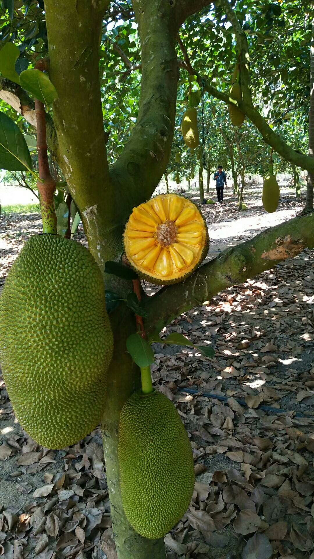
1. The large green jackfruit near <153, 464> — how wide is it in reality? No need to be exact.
roughly 18 centimeters
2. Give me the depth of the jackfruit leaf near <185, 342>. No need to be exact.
roughly 113 centimeters
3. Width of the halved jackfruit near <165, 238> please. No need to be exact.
roughly 20 centimeters
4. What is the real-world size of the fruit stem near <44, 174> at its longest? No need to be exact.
roughly 28 centimeters
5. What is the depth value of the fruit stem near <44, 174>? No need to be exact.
roughly 94 centimeters
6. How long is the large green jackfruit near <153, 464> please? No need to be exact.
roughly 34 centimeters
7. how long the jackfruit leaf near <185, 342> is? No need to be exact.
roughly 16 centimeters
